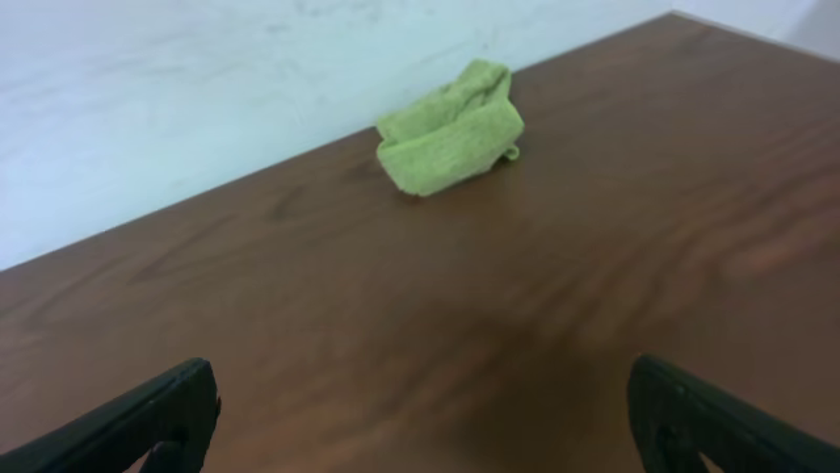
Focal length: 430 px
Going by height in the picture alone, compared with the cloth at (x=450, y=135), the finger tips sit lower.
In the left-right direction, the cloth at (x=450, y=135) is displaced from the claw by 1.1 in to the right.
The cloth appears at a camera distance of 14.4 in.
